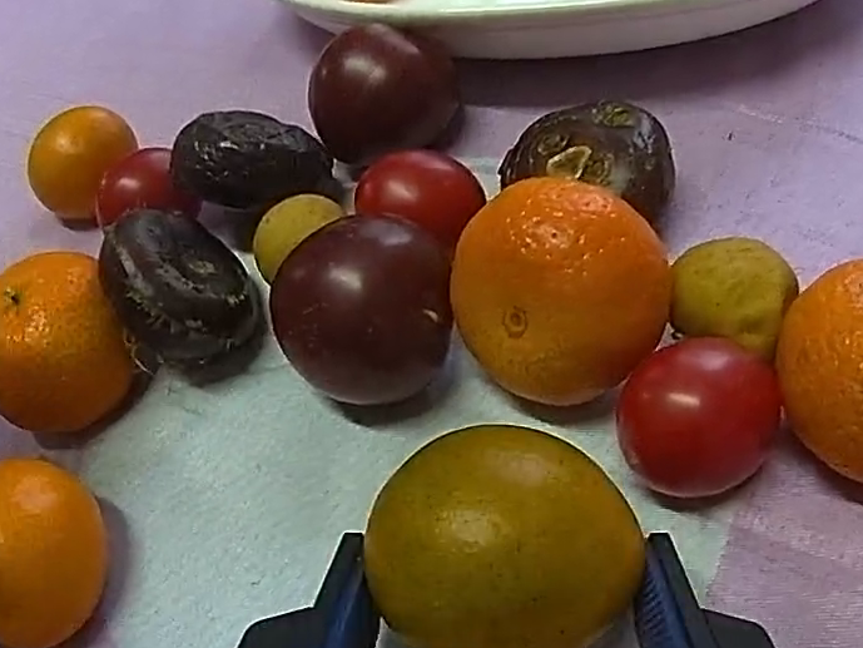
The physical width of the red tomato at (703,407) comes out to 29 mm.
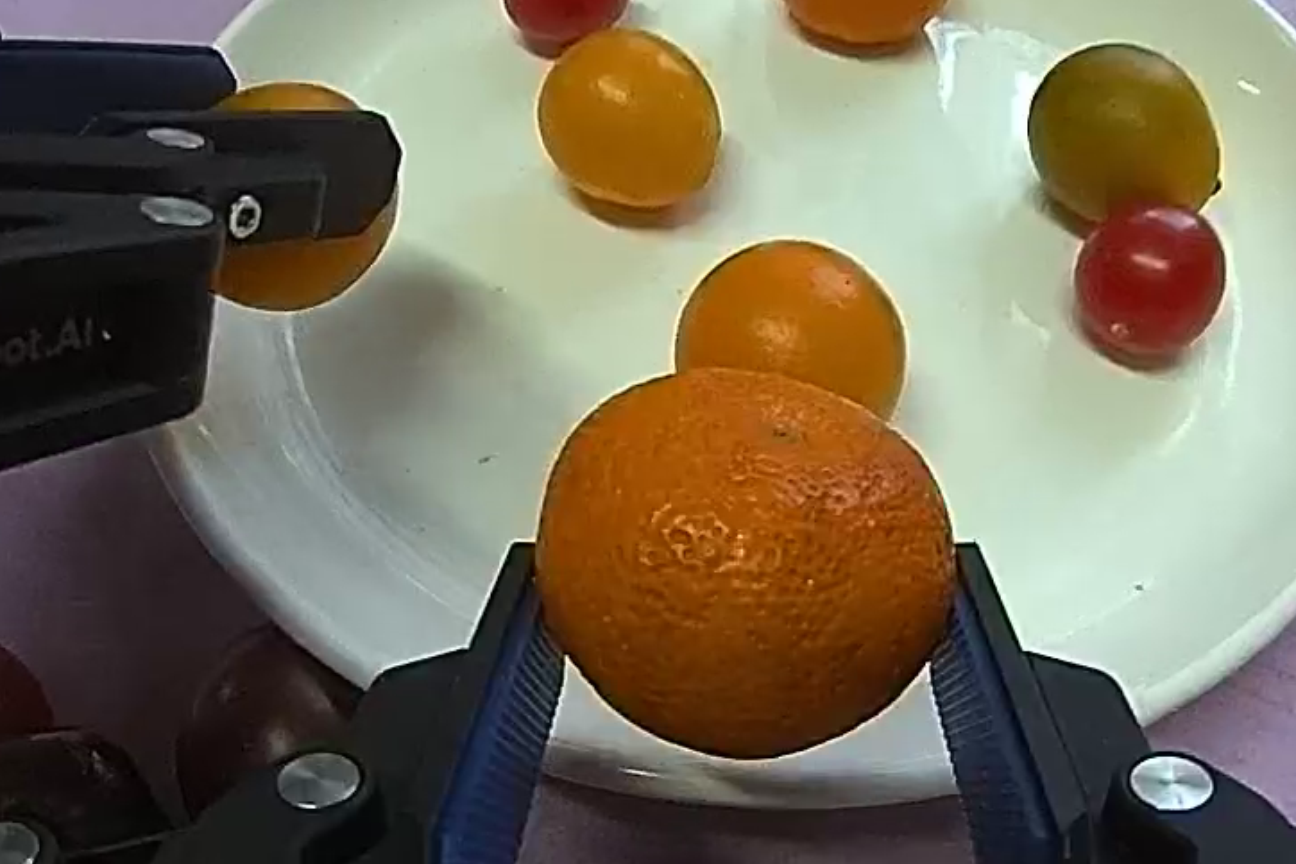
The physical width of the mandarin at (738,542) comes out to 43 mm.
